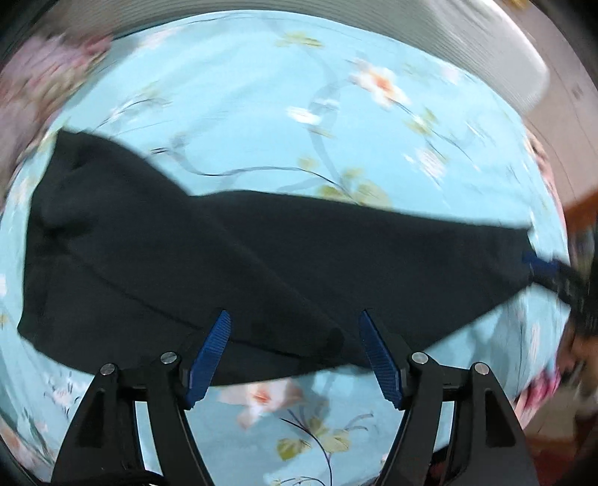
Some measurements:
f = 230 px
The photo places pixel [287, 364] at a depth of eighteen centimetres.
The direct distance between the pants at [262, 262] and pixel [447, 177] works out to twenty-six centimetres.
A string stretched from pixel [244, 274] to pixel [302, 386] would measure eleven centimetres.
